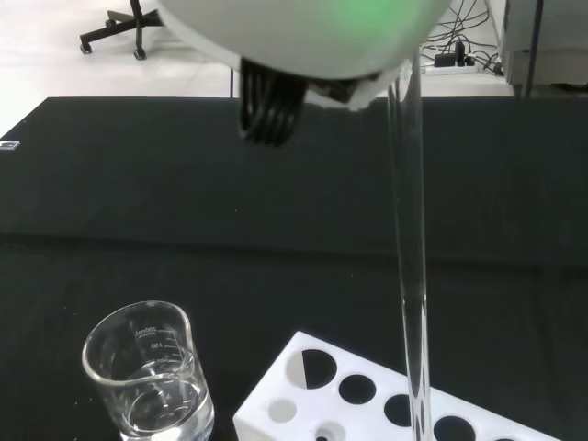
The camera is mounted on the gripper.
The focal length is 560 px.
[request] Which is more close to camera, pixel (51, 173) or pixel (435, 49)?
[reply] pixel (51, 173)
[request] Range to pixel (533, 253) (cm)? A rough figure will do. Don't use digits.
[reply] fifty-three centimetres
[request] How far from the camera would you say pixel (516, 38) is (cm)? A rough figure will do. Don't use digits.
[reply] two hundred six centimetres
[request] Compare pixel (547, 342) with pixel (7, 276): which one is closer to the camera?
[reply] pixel (547, 342)
